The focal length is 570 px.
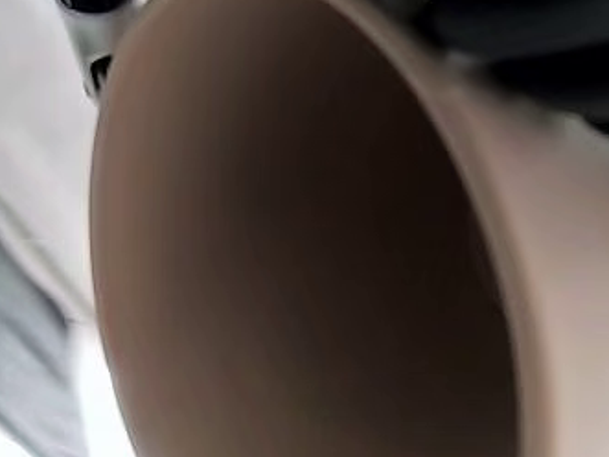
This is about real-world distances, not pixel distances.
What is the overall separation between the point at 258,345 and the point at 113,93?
0.06 metres

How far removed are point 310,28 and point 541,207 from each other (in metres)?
0.06

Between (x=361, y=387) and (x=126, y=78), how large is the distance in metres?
0.08

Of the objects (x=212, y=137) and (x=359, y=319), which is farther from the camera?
(x=359, y=319)

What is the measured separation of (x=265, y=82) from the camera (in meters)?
0.11

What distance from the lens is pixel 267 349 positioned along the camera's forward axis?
0.13 meters

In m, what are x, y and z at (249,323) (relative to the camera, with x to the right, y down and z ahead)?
(-0.013, 0.022, 0.130)

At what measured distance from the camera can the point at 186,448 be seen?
113 mm

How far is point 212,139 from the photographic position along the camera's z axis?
0.12 meters

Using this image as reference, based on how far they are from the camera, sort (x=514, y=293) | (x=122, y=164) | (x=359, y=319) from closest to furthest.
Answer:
(x=514, y=293), (x=122, y=164), (x=359, y=319)

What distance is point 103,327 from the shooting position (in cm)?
11.8

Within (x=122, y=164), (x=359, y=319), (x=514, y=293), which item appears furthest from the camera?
(x=359, y=319)

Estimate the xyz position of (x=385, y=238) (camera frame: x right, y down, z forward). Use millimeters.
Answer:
(20, 3, 145)

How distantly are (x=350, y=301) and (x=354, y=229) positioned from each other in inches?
0.70

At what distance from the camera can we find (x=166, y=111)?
110 millimetres

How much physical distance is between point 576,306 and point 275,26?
6.4cm

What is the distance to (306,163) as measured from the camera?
0.13 metres

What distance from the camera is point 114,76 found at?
0.325 ft

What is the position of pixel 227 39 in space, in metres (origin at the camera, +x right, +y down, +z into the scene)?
(-0.013, -0.032, 0.097)

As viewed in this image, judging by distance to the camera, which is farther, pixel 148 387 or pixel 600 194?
pixel 148 387

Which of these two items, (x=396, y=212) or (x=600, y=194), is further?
(x=396, y=212)

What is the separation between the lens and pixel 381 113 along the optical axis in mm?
125

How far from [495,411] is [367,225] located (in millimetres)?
52
